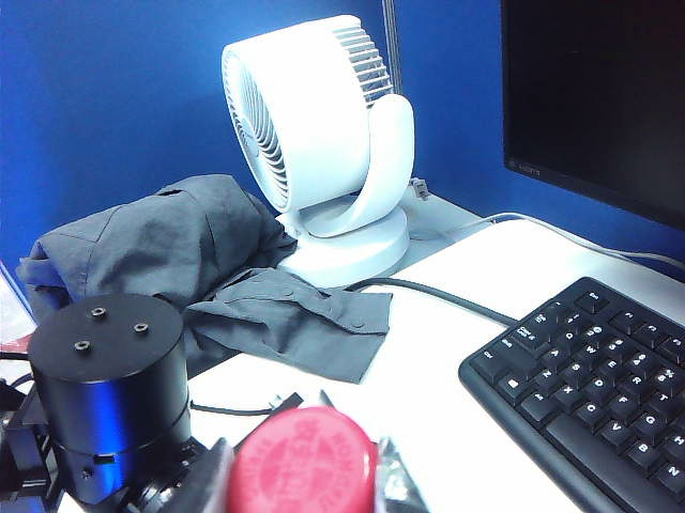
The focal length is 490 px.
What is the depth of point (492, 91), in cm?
58.4
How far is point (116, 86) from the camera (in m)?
0.57
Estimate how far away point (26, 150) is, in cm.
54.6
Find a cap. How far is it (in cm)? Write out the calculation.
Pixel: (302, 463)
Opposite edges: (234, 459), (378, 459)
Span in the image = 378 - 234 = 144 px
True span ≈ 2.7 cm
Distance = focal length · true span / span in the image = 490 · 2.7 / 144 = 9.2 cm
